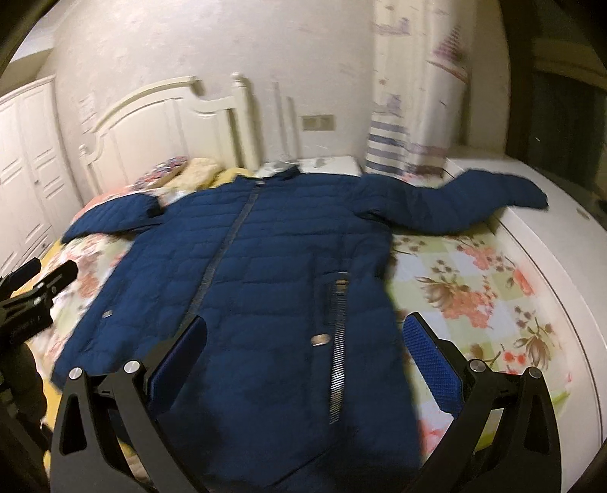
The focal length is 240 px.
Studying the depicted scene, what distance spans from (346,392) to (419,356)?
12.6cm

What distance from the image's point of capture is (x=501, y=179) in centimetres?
34.3

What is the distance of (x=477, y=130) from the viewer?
23.93 inches

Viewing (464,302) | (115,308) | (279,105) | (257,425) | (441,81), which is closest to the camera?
(257,425)

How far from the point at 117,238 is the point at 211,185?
2.408 ft

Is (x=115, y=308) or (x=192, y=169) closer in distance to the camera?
(x=115, y=308)

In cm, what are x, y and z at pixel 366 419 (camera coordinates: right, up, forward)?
(5.3, -14.9, 15.7)

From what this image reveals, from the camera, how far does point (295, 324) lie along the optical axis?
247 mm

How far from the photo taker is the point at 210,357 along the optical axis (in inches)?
8.58

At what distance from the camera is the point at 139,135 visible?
3.770 ft

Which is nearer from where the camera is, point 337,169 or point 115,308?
point 115,308

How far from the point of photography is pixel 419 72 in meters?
0.422

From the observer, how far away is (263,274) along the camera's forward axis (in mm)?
313

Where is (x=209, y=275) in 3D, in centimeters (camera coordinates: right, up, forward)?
(-13.9, -4.3, 32.6)

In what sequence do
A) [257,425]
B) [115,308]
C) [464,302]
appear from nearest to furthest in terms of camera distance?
[257,425]
[464,302]
[115,308]

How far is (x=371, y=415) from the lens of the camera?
159 millimetres

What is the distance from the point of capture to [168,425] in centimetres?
15.2

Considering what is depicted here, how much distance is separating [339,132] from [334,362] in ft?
4.003

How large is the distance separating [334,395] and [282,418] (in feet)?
0.169

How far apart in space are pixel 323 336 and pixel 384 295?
83 mm

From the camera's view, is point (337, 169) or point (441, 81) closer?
point (441, 81)

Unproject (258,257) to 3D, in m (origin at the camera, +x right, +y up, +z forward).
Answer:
(-0.066, -0.017, 0.343)

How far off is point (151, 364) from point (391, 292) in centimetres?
28.5
